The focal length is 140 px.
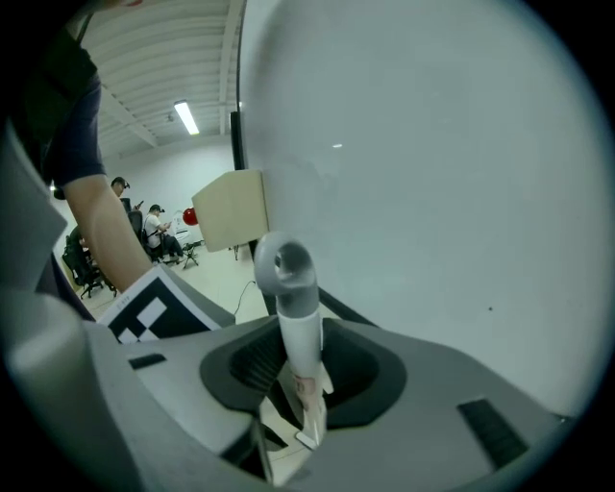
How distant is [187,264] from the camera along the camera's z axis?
2.360 meters

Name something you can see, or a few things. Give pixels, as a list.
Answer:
- white handle [298,313]

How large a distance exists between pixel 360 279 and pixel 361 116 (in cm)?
10.6

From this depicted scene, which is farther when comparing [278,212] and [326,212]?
[278,212]

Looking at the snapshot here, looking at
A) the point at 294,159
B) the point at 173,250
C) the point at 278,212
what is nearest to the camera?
the point at 294,159

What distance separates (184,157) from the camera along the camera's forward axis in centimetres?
271.2

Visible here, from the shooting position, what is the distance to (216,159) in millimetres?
3101

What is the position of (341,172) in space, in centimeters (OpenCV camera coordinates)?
(2.4, -4.7, 8.9)

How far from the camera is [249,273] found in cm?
191.6

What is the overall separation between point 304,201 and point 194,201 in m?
0.154

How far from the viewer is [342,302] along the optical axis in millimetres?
127

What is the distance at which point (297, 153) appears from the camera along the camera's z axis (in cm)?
12.1

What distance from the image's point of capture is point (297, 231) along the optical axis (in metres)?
0.161

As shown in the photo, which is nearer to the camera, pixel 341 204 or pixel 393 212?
pixel 393 212

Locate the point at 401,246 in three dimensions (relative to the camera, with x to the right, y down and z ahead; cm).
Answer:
(5.2, 0.2, 7.0)

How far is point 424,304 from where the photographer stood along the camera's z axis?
0.064 m

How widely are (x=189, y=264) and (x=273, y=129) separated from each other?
10.391 ft

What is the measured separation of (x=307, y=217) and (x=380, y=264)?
78 millimetres
